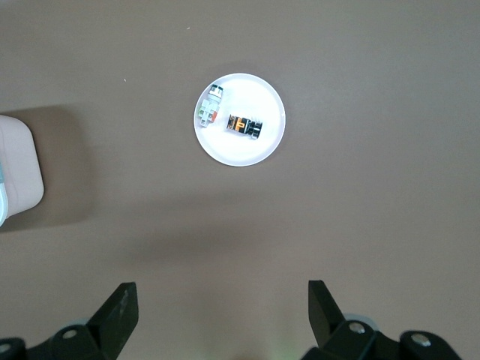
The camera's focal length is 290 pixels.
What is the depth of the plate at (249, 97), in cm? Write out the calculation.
True span ≈ 18.4 cm
Edge pixels: (239, 73), (239, 166)
Apparent span = 166 − 73 = 93 px
Depth = focal length × true span / apparent span = 290 × 18.4 / 93 = 57.4 cm
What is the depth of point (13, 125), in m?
0.56
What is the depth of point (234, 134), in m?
0.60
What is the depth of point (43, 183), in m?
0.63
